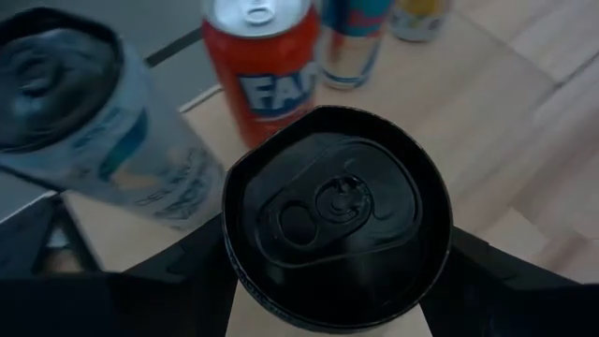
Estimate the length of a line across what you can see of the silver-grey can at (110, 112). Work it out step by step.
Physical span ≈ 5.6 cm
Edge pixels: (85, 195), (131, 48)
Apparent span = √((131 − 85)² + (195 − 48)²) = 154 px
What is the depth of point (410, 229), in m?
0.074
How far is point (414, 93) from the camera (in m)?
0.276
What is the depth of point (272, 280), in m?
0.071
